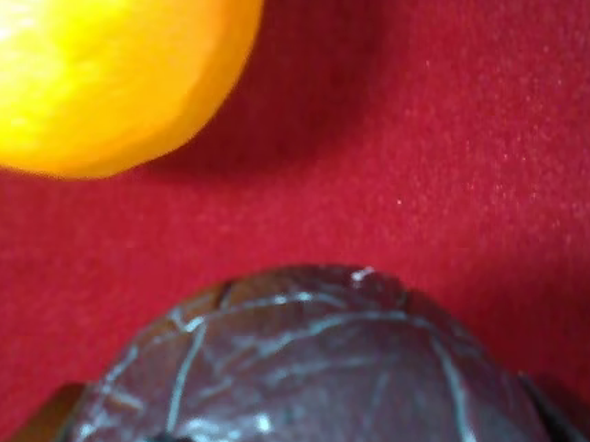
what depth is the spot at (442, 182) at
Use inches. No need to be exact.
8 in
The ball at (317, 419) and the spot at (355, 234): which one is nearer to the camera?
the ball at (317, 419)
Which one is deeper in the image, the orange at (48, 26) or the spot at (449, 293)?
the spot at (449, 293)
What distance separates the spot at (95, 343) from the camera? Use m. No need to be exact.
0.21 m
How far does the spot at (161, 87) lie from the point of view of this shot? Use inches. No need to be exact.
5 in
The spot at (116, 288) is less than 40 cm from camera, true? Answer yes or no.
yes
